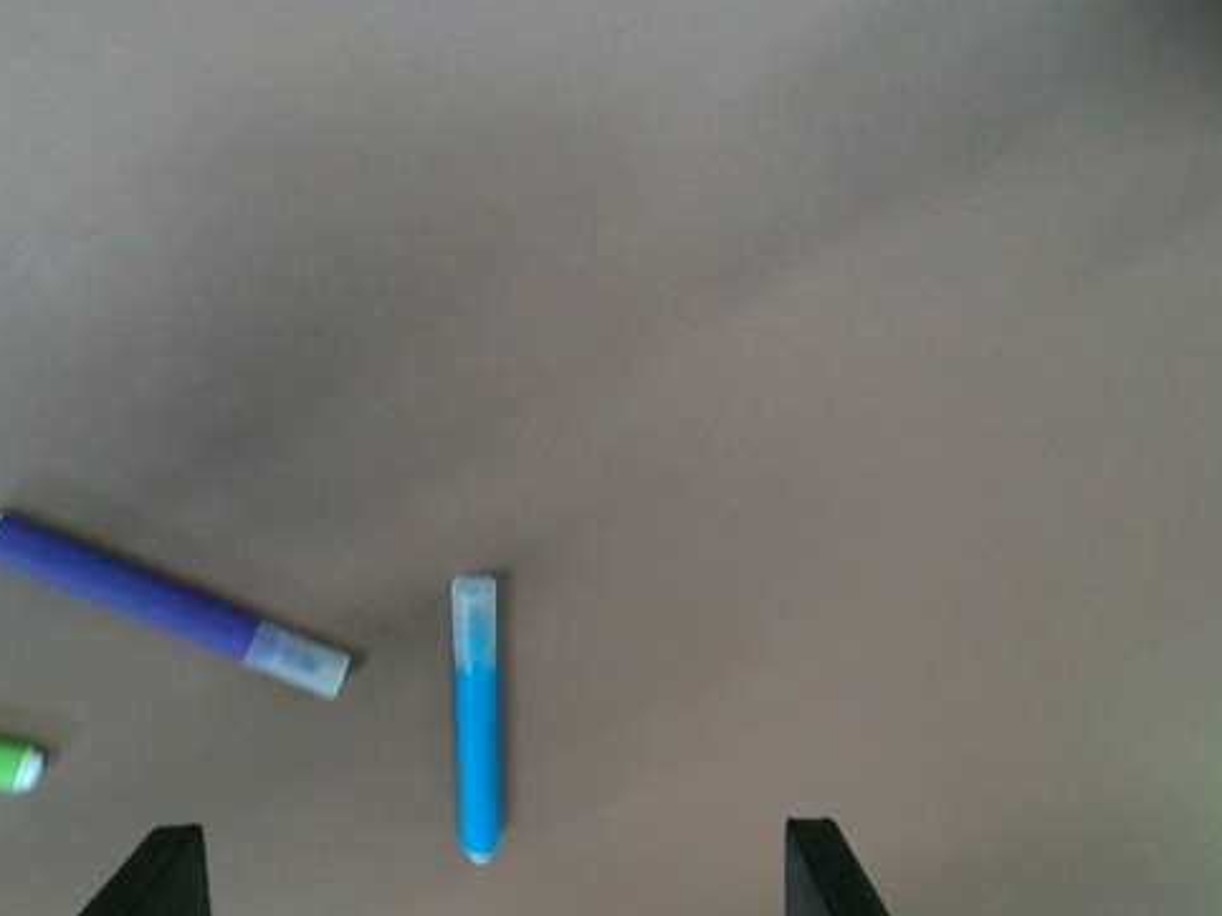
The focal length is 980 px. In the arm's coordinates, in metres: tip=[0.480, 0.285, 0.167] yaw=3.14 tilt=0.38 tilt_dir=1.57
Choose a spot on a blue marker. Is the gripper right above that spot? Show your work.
Blue marker: pixel (476, 719)
Spot straight below the gripper: (521, 409)
Error right in the image ≈ -0.020 m
Error up in the image ≈ -0.122 m
Image right, in the arm's axes = (cos(yaw), sin(yaw)) = (cos(3.14), sin(3.14)) = (-1.000, 0.002)
Image up, in the arm's axes = (-sin(yaw), cos(yaw)) = (-0.002, -1.000)
Move = error right * image right + error up * image up = -0.020 * (-1.000, 0.002) + (-0.122) * (-0.002, -1.000) = (0.020, 0.122) m
Target = tip + move = (0.480, 0.285) + (0.020, 0.122) = (0.500, 0.407) m
Length of the move = sqrt(0.020^2 + 0.122^2) = 0.124 m
Lined up (within 0.02 m)? 0.124 >= 0.02, so no
